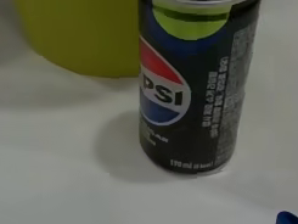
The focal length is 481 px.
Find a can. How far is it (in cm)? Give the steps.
Position in the image: (198, 61)
Edges: (140, 58), (251, 58)
Size in pixels = 251 − 140 = 111 px
Physical size ≈ 4.8 cm
Distance from the camera = focal length × physical size / size in pixels = 481 × 4.8 / 111 = 20.8 cm
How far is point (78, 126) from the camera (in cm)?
28.1
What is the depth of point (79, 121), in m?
0.284
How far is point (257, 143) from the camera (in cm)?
26.0
